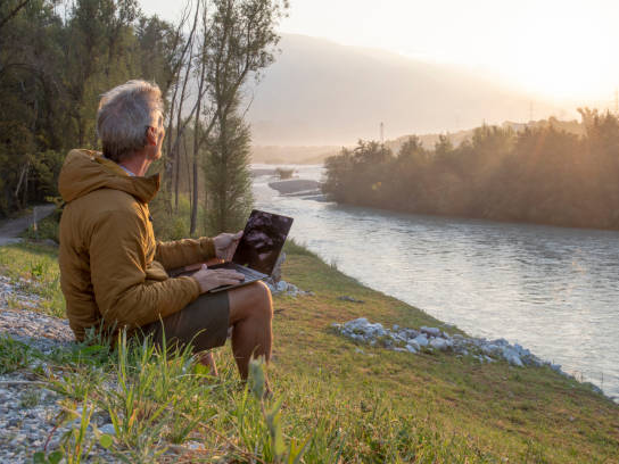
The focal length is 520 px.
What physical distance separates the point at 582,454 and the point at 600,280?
585 inches

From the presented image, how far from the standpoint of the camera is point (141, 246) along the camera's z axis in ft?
8.41

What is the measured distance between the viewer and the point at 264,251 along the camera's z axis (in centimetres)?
338

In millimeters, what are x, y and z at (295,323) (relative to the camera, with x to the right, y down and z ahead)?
(-276, 1793, 10148)

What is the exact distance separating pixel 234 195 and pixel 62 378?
15.1m

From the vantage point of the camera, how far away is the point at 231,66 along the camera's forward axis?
1881cm

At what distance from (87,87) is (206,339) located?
51.3 feet

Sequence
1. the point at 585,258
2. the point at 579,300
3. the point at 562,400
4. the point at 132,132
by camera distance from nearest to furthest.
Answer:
the point at 132,132, the point at 562,400, the point at 579,300, the point at 585,258

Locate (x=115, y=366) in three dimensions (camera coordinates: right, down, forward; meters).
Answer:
(-0.99, 0.69, 2.67)

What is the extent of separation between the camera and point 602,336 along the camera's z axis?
1198 cm

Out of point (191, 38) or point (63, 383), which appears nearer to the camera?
point (63, 383)

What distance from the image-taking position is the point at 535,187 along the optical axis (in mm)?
37336

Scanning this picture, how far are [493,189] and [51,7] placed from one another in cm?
3230

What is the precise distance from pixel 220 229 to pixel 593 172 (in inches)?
1134

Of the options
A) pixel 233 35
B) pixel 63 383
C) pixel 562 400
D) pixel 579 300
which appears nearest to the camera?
pixel 63 383

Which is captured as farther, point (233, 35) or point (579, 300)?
point (233, 35)

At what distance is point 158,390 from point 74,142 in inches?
684

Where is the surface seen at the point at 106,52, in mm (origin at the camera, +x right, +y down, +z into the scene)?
(-8151, -7197, 20980)

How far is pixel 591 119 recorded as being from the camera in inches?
1452

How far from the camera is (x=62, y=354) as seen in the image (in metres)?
2.68

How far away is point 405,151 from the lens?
5471cm

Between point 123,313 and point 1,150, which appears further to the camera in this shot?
point 1,150

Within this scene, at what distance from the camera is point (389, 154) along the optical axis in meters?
59.6
